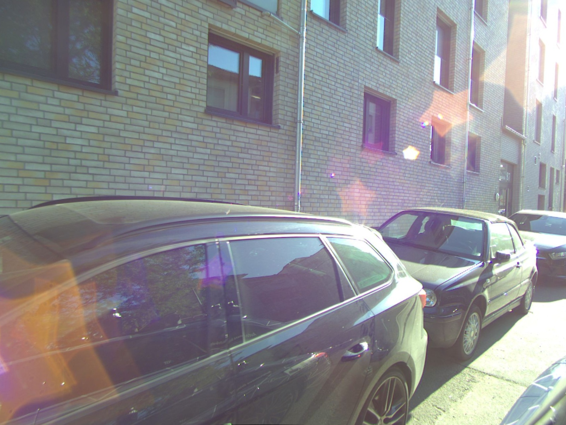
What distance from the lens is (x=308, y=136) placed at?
21.1ft

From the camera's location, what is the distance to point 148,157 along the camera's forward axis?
4.55 metres

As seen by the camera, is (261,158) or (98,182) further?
(261,158)

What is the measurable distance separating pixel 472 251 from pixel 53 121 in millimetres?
4931

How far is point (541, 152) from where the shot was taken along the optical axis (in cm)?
1837

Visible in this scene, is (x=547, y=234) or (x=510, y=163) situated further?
(x=510, y=163)

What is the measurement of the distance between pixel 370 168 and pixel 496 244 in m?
3.86

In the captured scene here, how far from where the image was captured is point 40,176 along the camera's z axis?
375 cm

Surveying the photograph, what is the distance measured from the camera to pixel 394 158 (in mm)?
8553

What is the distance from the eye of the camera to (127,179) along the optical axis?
14.4 feet

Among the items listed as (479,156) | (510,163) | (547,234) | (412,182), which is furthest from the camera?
(510,163)

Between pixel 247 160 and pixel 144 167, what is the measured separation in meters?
1.65

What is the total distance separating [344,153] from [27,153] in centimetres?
539

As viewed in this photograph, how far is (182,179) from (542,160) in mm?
20092

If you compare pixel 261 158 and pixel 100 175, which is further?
pixel 261 158

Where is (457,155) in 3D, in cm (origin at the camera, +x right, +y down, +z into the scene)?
(539, -171, 1121)

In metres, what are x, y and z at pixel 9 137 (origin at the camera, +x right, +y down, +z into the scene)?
(-2.89, -0.76, 3.53)

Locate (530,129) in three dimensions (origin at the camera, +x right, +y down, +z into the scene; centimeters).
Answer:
(1134, -368, 1688)

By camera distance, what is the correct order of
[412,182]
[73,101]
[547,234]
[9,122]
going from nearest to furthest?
[9,122] → [73,101] → [547,234] → [412,182]

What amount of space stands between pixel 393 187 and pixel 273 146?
3855 millimetres

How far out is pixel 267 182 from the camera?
591 centimetres

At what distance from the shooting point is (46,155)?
149 inches

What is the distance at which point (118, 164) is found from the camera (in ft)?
14.1
